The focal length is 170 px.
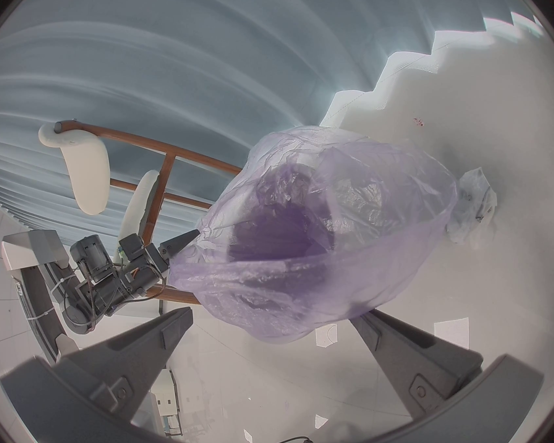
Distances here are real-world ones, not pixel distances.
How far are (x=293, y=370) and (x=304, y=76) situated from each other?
78.0 cm

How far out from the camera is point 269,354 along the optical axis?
0.400 metres

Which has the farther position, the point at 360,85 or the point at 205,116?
the point at 205,116

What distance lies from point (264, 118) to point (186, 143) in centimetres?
31.0

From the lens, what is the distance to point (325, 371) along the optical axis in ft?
0.907

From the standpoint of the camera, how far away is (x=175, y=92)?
36.6cm

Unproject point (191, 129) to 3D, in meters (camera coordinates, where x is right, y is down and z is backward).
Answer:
(-0.307, -0.334, -0.524)

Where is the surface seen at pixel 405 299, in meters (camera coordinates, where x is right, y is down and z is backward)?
(0.239, 0.143, -0.252)

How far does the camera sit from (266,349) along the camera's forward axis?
420 millimetres

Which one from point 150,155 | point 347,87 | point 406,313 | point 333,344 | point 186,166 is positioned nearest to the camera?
point 406,313

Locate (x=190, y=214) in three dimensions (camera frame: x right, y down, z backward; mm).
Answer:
(-560, -45, -1017)

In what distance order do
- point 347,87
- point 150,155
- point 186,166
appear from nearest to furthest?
point 347,87, point 150,155, point 186,166

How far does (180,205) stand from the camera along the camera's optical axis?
35.47 inches

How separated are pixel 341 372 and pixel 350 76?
0.705m

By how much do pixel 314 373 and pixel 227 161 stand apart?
0.766 m

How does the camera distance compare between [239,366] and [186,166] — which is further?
[186,166]

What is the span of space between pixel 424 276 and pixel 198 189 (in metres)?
0.873

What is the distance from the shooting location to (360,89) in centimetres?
38.0

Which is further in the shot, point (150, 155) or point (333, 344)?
point (150, 155)

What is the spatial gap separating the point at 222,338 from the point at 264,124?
0.890 meters

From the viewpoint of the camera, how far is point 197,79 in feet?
1.228

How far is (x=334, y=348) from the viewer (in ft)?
0.944

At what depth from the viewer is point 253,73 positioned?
0.348 m
